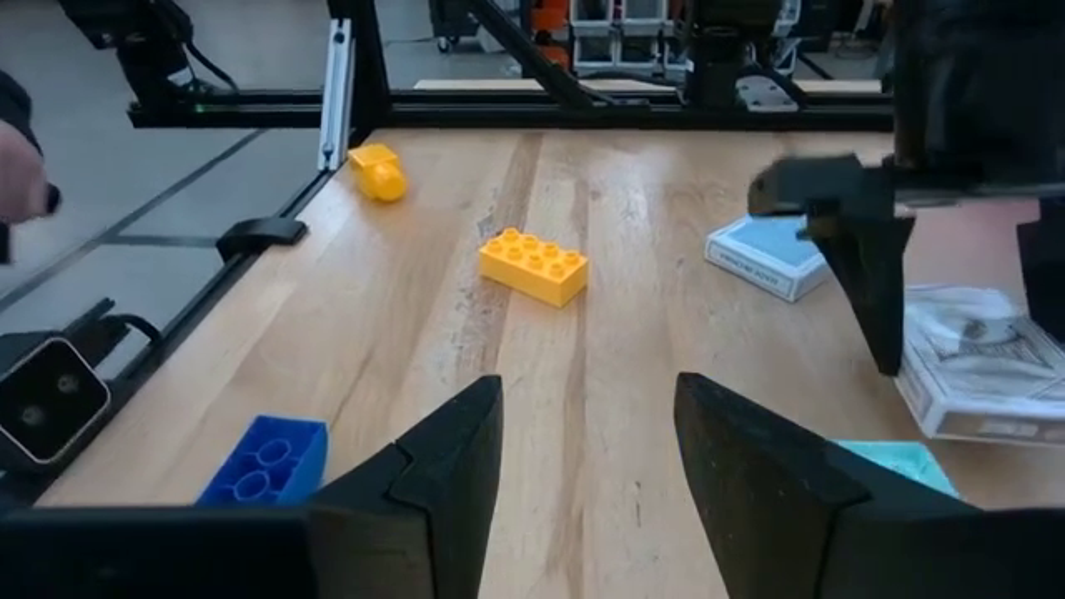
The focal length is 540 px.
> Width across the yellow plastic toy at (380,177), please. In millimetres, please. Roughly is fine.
37 mm.
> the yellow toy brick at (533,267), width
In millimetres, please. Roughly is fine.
35 mm.
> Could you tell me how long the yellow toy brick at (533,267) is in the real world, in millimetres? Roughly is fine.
68 mm.
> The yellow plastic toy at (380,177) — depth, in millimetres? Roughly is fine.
427 mm.
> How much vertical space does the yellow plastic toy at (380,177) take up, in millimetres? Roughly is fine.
31 mm.
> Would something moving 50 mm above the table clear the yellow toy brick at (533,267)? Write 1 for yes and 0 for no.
1
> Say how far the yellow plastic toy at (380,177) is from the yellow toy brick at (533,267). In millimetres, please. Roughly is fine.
178 mm.
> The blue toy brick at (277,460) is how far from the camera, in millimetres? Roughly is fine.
214 mm.
